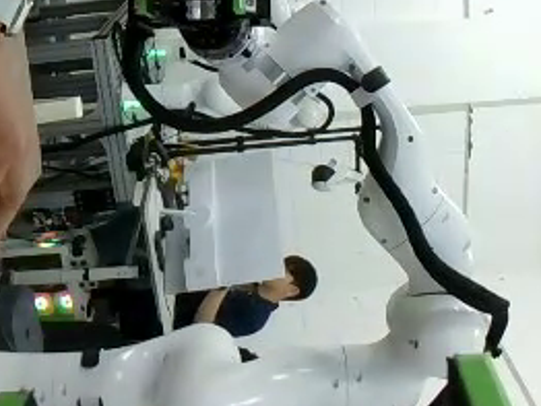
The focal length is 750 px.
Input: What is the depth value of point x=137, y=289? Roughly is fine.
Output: Approximately 277 cm.
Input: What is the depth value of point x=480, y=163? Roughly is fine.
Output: Approximately 429 cm.
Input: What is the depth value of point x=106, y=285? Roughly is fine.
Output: Approximately 279 cm.
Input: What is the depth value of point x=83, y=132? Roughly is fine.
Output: Approximately 245 cm.
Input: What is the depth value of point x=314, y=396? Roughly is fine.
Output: Approximately 95 cm.
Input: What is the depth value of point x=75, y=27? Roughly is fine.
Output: Approximately 264 cm.
